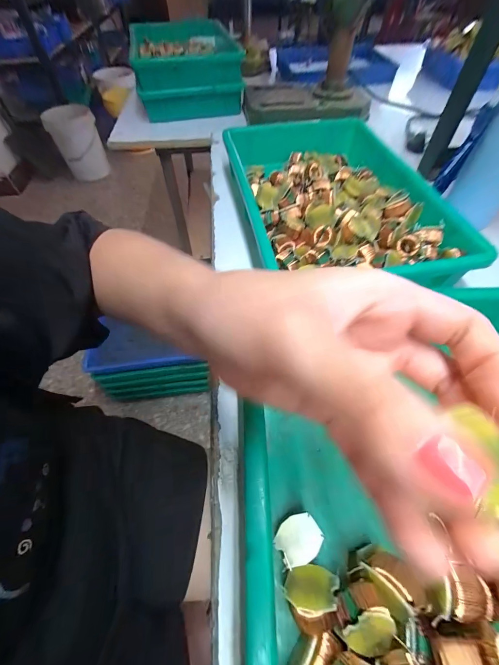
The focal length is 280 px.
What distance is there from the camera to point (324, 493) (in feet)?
0.714

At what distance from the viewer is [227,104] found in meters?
0.705

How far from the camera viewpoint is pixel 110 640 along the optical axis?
0.283 meters

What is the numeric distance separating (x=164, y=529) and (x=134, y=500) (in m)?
0.051

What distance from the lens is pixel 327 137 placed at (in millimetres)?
506

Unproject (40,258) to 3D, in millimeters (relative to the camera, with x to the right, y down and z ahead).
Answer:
(-155, -55, 205)

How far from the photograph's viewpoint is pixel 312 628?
6.21 inches

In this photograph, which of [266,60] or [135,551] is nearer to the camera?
[135,551]

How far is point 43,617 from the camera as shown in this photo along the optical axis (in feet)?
0.860

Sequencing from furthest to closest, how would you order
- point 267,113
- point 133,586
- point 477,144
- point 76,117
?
1. point 76,117
2. point 267,113
3. point 477,144
4. point 133,586

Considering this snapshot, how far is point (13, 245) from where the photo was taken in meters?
0.197

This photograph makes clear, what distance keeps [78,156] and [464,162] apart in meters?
2.233

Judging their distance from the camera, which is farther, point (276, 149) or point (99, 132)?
point (99, 132)

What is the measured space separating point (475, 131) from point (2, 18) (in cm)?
244.7

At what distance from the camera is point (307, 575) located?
0.563 feet

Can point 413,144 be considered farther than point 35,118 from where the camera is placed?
No

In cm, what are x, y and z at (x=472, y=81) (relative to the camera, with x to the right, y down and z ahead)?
(33.5, -37.7, 41.8)

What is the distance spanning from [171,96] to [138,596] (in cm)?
90.3

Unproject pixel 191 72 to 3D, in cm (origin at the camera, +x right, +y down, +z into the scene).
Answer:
(-12.5, -55.9, 59.7)

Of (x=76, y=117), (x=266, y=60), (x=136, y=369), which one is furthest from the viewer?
(x=76, y=117)

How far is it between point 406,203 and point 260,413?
33.7 cm

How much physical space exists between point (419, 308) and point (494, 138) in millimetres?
401

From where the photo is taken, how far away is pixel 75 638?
272 mm
